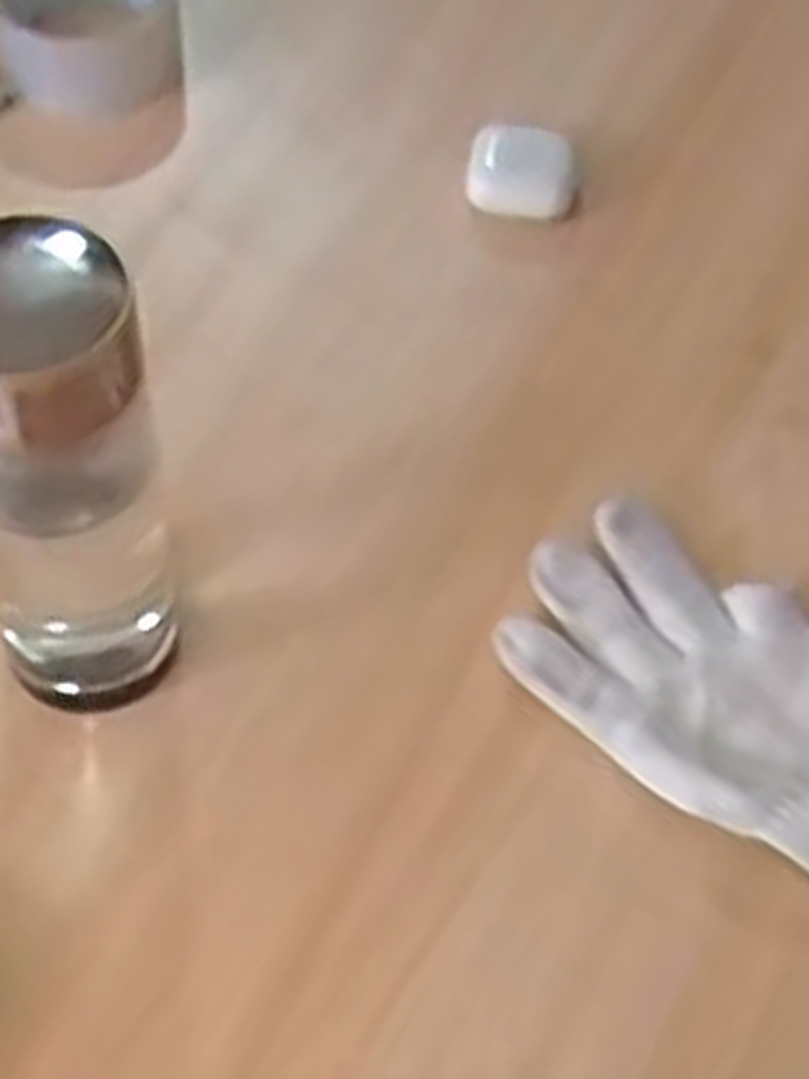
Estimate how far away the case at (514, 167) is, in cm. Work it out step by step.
Edges: (464, 173), (578, 173)
True span ~ 5.2 cm
Apparent span = 578 - 464 = 114 px
Focal length ~ 1680 px
Distance = focal length * true span / apparent span = 1680 * 5.2 / 114 = 76.6 cm
